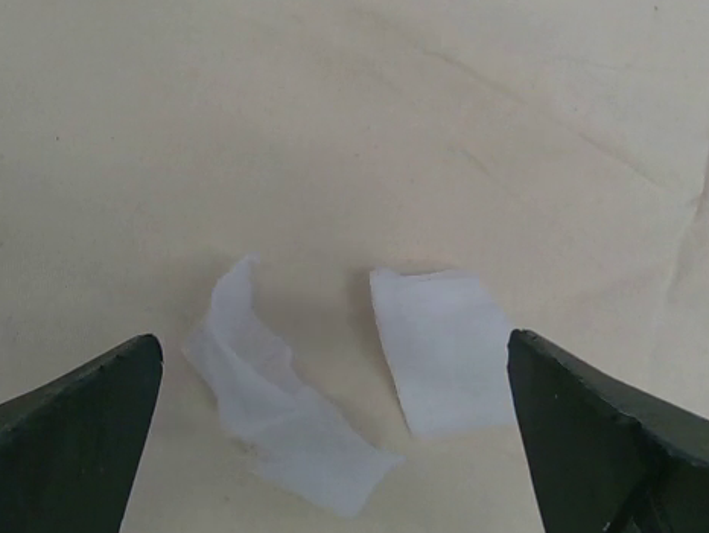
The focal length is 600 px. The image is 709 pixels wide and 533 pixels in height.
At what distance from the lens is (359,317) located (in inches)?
8.49

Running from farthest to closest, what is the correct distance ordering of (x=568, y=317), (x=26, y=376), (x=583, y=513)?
(x=568, y=317) → (x=26, y=376) → (x=583, y=513)

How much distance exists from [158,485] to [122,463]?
8.0cm

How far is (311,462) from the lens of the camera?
21.0 cm

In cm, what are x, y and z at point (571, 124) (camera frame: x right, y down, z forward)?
(9.0, -5.9, 24.1)

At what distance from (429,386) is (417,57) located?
12.2cm

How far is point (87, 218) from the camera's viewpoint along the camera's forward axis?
191 mm

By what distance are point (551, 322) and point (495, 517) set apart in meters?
0.079

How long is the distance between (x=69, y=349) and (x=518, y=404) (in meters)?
0.138

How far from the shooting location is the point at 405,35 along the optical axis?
0.724ft

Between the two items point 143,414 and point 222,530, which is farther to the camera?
point 222,530

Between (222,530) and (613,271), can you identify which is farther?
(613,271)

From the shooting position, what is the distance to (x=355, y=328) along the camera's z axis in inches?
8.48

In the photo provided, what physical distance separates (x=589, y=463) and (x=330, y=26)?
0.172m

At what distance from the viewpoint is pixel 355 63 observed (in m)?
0.215

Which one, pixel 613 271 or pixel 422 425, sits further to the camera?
pixel 613 271

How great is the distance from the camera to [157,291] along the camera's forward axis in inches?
7.75

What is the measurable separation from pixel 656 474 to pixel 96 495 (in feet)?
0.315

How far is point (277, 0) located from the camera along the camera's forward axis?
0.208 metres

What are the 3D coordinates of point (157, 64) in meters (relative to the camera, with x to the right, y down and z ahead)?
(-0.066, -0.068, 0.197)

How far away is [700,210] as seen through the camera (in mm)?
259

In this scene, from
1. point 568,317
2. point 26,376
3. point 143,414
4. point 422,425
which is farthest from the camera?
point 568,317

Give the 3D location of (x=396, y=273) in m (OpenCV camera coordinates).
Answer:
(0.015, 0.002, 0.215)
